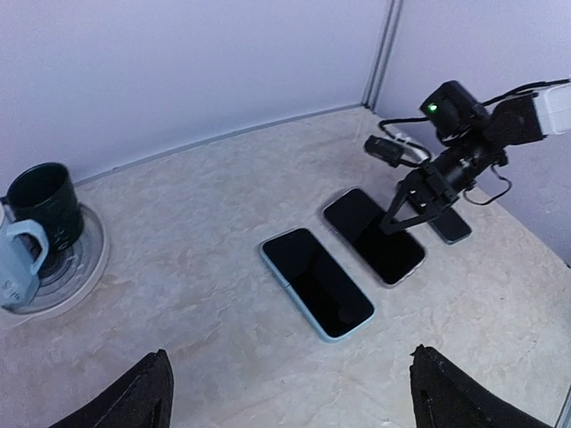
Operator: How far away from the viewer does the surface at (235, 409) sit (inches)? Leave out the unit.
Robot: 10.0
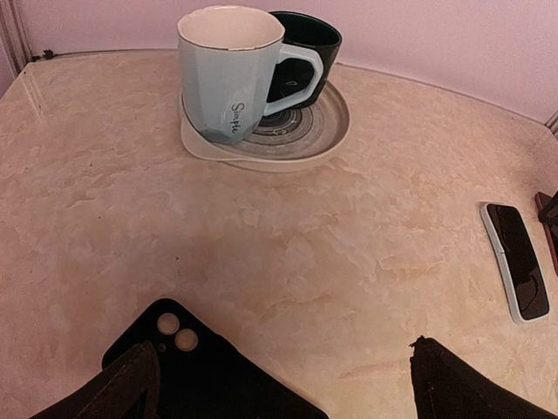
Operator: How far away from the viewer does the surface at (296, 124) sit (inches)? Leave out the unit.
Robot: 12.6
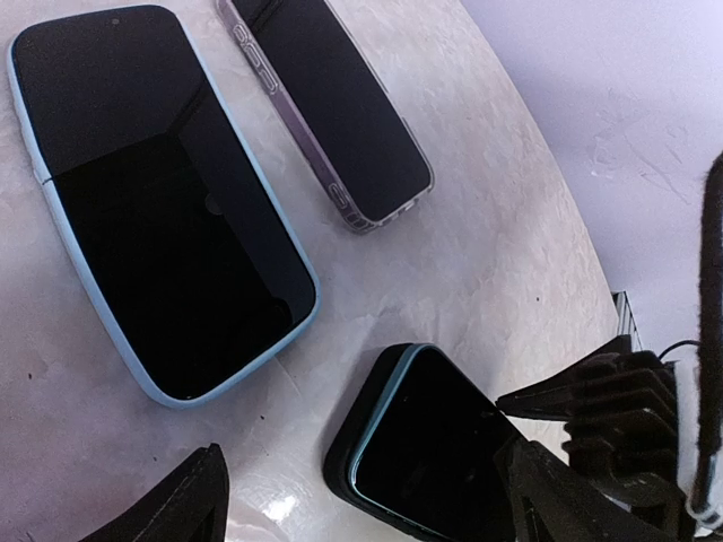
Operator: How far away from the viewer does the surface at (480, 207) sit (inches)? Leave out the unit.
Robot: 10.8
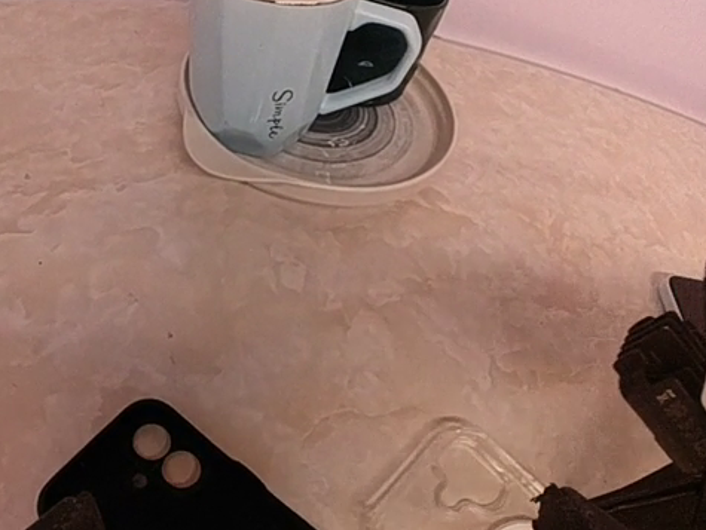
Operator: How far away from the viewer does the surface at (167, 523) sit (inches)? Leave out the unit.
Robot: 7.2
